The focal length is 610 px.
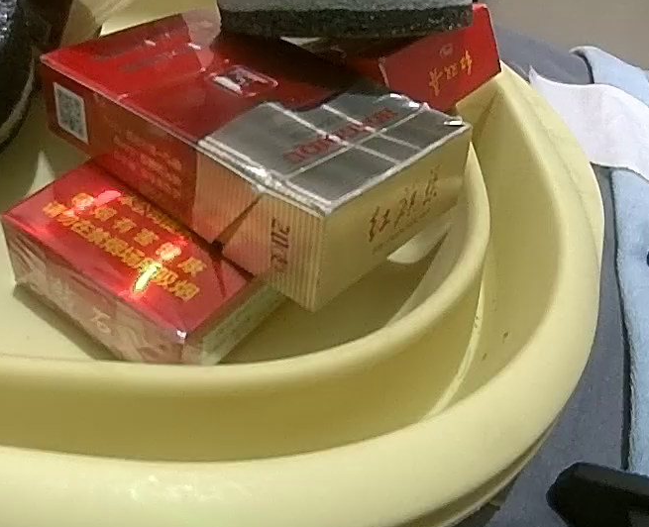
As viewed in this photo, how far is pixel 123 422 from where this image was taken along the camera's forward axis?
0.285 feet

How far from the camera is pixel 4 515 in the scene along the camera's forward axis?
0.207 ft

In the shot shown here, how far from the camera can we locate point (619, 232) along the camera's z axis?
0.22 m

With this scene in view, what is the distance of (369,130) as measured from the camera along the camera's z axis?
132mm

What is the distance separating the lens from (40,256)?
0.12 m

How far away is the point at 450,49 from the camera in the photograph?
164 millimetres

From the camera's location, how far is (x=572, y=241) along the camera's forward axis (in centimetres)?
13.7

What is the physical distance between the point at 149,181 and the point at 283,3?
0.05m

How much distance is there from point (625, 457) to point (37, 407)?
15.1 cm

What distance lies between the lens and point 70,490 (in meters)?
0.07

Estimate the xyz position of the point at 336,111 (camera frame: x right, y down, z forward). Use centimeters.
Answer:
(0.4, -3.4, 13.5)

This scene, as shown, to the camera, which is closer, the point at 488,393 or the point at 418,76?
the point at 488,393

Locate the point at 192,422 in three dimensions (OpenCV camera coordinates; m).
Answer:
(-0.020, 0.025, 0.090)

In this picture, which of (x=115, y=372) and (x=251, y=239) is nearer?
(x=115, y=372)

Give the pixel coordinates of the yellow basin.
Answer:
(134, 456)

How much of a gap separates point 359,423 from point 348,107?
0.07 m

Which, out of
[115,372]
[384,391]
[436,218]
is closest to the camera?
[115,372]

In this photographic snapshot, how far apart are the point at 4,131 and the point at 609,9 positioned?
2276 mm
